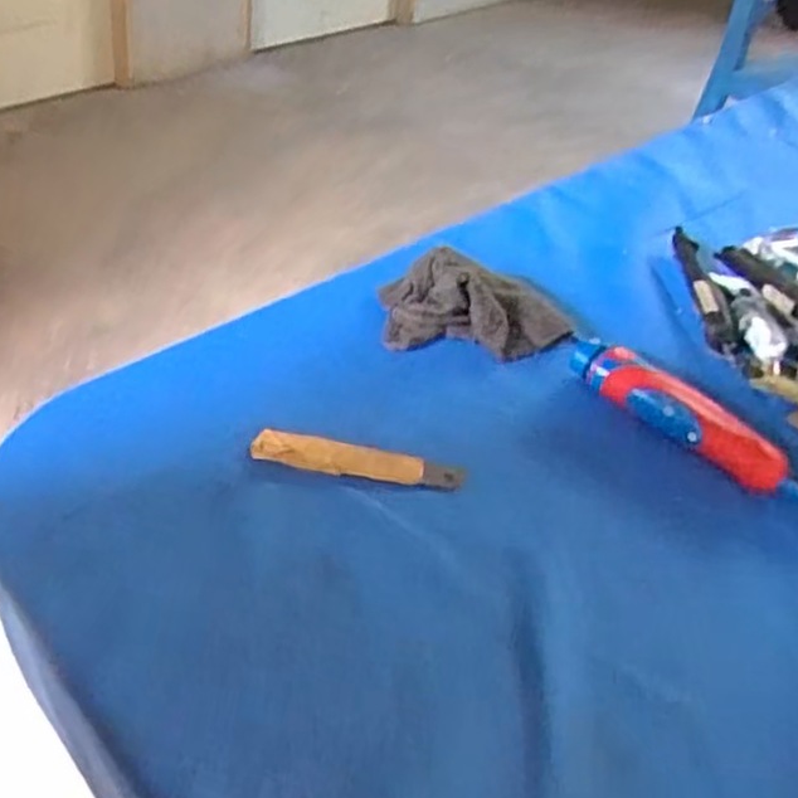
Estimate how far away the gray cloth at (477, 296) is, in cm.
57.8
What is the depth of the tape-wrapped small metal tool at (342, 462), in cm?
48.3
